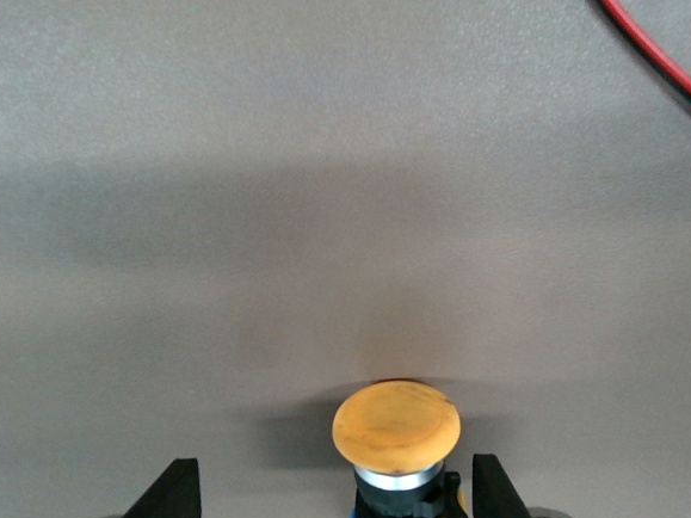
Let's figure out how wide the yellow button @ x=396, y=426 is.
Roughly 0.038 metres.
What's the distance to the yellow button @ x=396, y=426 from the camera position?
It's about 0.138 metres away.
